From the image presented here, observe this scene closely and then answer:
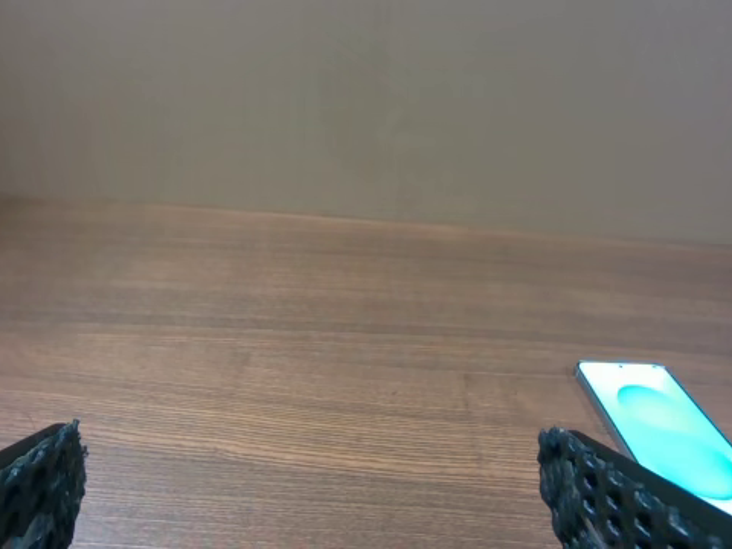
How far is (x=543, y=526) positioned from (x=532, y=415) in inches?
3.46

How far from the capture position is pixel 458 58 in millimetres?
545

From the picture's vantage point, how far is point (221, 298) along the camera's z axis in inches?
17.69

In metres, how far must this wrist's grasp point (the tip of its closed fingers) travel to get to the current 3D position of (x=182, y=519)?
0.211

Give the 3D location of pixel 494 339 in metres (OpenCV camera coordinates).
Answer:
(0.108, 0.055, 0.430)

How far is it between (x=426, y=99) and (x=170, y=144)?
0.313 metres

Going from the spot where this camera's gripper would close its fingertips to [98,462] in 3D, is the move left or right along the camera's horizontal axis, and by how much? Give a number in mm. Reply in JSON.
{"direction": "left", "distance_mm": 151}

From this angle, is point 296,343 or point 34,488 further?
point 296,343

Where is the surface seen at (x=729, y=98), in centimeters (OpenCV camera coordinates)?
(39.2, -19.1, 56.7)

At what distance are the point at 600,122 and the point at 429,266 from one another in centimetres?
25.8

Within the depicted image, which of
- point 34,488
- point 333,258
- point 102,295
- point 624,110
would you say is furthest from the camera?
point 624,110

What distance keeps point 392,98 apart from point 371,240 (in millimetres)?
163

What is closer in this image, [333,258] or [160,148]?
[333,258]

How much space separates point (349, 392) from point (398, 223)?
0.315 meters

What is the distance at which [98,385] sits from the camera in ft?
1.101

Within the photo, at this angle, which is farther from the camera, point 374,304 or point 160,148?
point 160,148

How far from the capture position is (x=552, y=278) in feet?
1.762

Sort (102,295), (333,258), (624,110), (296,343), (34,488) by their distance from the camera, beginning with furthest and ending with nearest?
(624,110), (333,258), (102,295), (296,343), (34,488)

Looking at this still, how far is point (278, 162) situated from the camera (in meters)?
0.602

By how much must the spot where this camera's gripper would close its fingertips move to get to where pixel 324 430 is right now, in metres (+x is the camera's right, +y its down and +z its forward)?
(-0.019, 0.069, 0.229)

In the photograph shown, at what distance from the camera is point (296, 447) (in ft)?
1.011

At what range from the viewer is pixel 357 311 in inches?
17.67

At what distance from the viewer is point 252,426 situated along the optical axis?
1.047 ft

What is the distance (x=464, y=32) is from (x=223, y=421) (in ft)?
1.502

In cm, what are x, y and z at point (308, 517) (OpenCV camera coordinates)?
(-3.2, 13.3, 26.8)

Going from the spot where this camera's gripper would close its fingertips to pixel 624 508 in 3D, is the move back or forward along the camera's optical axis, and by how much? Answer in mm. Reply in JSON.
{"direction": "back", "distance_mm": 18}

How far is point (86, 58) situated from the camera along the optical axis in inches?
21.34
